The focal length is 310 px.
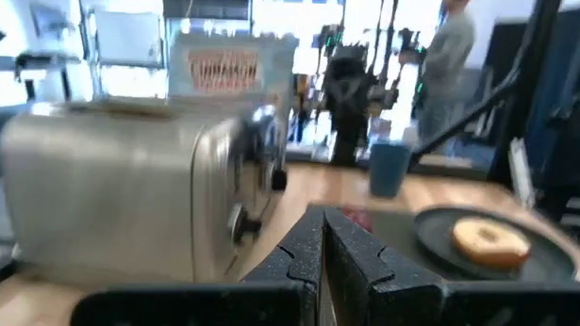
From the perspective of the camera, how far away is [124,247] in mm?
300

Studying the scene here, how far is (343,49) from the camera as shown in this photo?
0.61m

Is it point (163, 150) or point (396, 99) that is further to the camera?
point (396, 99)

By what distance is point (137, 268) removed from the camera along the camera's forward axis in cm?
30.4

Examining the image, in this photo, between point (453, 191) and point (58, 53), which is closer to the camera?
point (453, 191)

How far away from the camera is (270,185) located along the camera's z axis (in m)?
0.46

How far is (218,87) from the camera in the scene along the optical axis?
539 mm

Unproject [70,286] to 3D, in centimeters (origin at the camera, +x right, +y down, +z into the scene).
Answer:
(-23.5, 13.3, 32.3)

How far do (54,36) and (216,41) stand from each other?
161.53 inches

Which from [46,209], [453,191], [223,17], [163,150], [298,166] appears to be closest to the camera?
[163,150]

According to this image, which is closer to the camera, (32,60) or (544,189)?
(544,189)

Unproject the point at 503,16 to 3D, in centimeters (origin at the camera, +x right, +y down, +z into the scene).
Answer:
(233.3, -160.5, 330.8)

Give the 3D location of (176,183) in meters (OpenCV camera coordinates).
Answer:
(-0.101, 0.018, 0.274)

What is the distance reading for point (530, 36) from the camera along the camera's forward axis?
0.62m

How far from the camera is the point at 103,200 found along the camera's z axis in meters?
0.29

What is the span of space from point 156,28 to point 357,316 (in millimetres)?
4594

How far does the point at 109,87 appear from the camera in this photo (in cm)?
409.1

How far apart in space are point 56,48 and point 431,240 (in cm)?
442.5

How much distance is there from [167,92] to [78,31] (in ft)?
13.96

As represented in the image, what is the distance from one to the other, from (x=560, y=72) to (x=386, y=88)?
339.7 cm

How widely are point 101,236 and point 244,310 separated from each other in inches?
12.86

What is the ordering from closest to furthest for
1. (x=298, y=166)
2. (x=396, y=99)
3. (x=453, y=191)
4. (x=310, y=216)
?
(x=310, y=216) → (x=396, y=99) → (x=453, y=191) → (x=298, y=166)

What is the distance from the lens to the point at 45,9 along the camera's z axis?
132.23 inches
